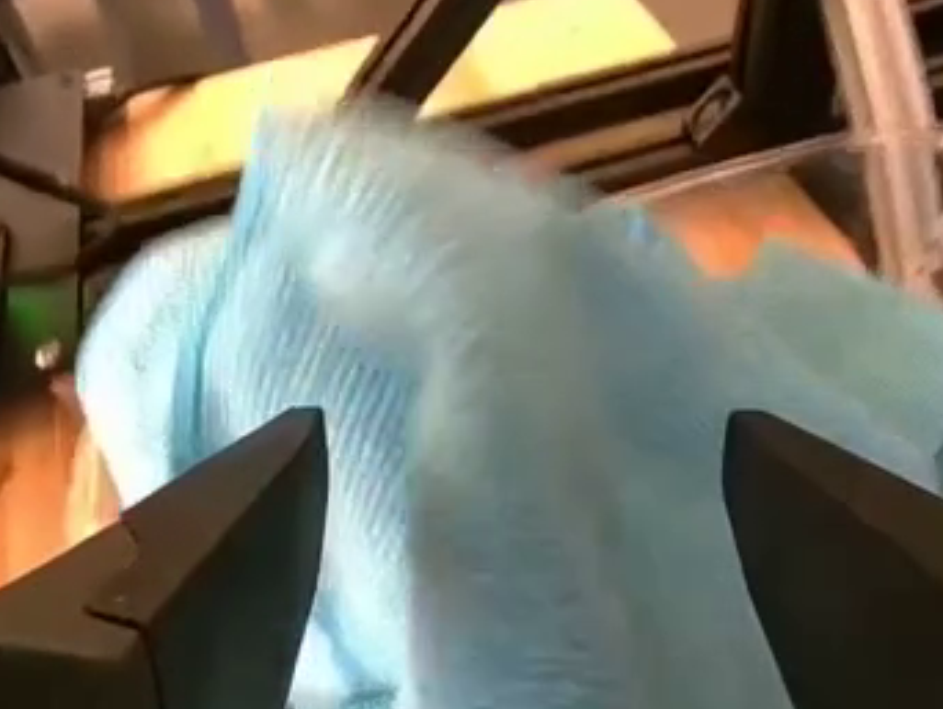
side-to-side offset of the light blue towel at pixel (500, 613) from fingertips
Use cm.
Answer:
0.3 centimeters to the left
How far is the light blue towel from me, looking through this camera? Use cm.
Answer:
about 13.2 centimeters
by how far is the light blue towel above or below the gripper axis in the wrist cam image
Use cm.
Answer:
3.4 centimeters down
